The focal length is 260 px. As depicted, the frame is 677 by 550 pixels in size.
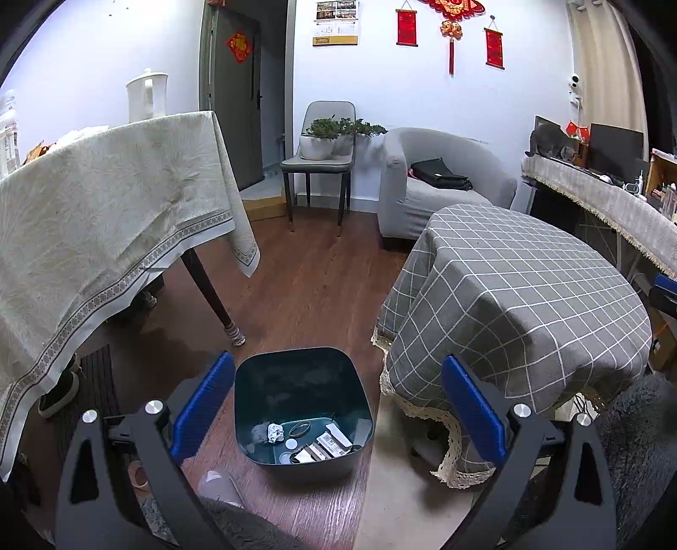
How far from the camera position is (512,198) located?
1.057 m

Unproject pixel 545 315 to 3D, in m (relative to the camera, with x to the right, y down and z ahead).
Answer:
(0.230, 0.039, 0.217)

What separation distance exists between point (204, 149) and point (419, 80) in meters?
1.609

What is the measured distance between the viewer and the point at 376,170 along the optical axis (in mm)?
1741

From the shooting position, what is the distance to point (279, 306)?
103.1 centimetres

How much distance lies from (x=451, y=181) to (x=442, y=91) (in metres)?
0.735

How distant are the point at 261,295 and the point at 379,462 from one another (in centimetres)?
79.9

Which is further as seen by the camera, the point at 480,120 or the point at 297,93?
the point at 297,93

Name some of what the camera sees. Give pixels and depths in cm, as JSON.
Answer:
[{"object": "dark green square plastic bin", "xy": [302, 405], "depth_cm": 60.6}, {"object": "crumpled white paper ball", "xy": [276, 432], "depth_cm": 55.8}]

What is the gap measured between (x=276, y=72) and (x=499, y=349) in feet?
11.344

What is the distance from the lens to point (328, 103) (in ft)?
4.903

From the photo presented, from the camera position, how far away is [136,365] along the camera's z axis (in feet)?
2.327

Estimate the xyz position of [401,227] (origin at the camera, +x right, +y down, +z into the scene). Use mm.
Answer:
(330, -267, 1279)

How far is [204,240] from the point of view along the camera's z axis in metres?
0.512

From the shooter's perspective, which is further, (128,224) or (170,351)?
(170,351)

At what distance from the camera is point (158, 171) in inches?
13.98

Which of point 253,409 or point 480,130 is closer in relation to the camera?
point 253,409

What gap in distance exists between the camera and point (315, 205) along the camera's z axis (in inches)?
78.20
